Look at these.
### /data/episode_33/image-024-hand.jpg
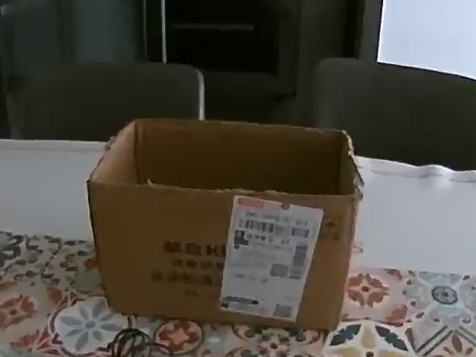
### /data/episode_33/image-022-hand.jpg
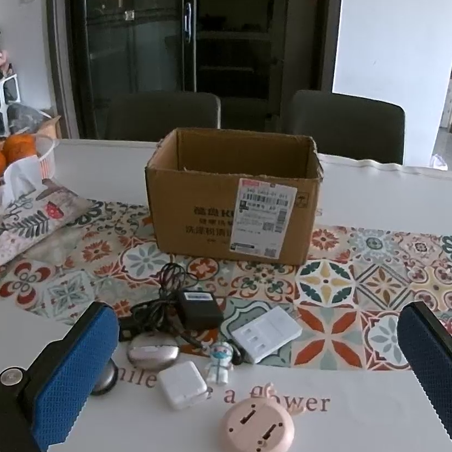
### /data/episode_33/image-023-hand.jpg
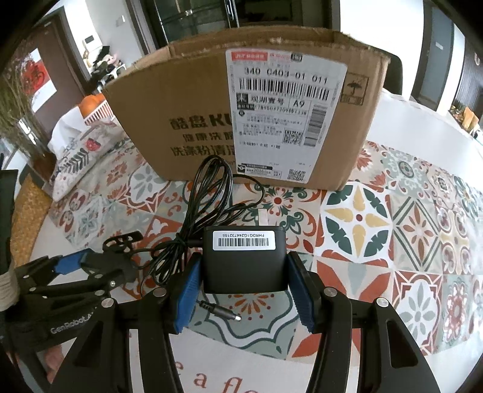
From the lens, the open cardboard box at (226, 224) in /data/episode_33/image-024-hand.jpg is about 0.44 m away.
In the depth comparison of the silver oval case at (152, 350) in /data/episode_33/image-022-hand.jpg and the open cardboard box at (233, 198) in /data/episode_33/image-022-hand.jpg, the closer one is the silver oval case.
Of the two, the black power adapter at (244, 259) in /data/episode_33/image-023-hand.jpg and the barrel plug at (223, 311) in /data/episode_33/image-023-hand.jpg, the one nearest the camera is the black power adapter.
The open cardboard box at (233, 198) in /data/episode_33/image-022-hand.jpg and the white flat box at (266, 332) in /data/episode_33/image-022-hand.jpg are 0.18 m apart.
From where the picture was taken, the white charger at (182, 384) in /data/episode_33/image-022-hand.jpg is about 0.31 m away.
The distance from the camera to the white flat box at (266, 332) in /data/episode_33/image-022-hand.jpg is 0.39 m.
